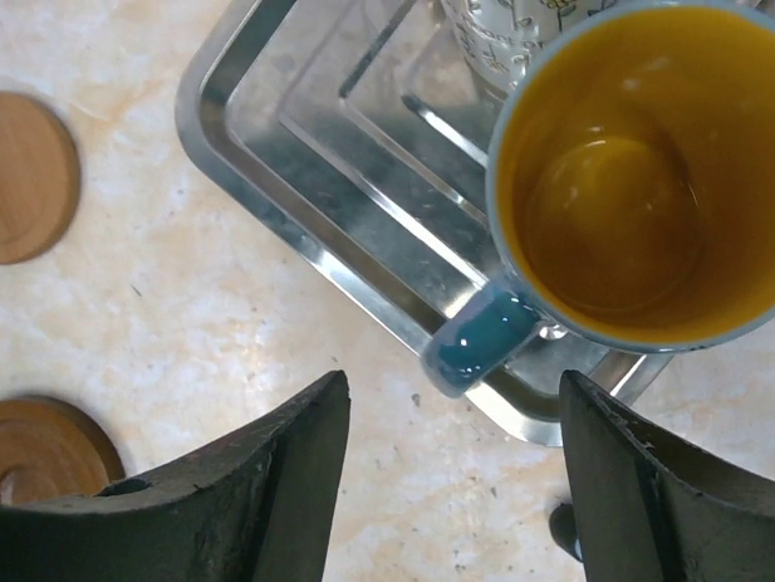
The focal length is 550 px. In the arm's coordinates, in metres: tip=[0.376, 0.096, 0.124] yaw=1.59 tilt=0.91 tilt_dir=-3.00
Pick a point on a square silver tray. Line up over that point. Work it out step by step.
Square silver tray: at (337, 109)
Spot straight below the gripper: (494, 357)
Error right in the picture: about -0.075 m
Error up in the picture: about 0.116 m
Picture right, in the arm's axes = (cos(yaw), sin(yaw)) = (cos(1.59), sin(1.59)) = (-0.019, 1.000)
Picture up, in the arm's axes = (-sin(yaw), cos(yaw)) = (-1.000, -0.019)
Move = error right * picture right + error up * picture up = -0.075 * (-0.019, 1.000) + 0.116 * (-1.000, -0.019) = (-0.115, -0.077) m
New position = tip + move = (0.376, 0.096) + (-0.115, -0.077) = (0.261, 0.019) m
Distance to move = sqrt((-0.115)^2 + (-0.077)^2) = 0.138 m
Already lined up (within 0.02 m)? 0.138 >= 0.02, so no
